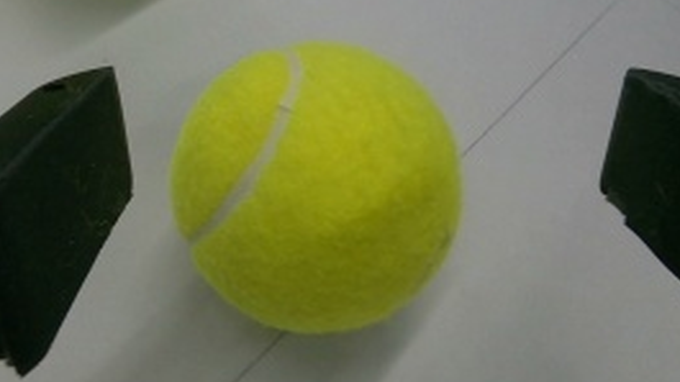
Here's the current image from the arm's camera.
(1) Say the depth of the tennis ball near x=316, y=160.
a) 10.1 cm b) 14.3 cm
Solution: a
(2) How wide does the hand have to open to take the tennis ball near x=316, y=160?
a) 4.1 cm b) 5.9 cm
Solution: b
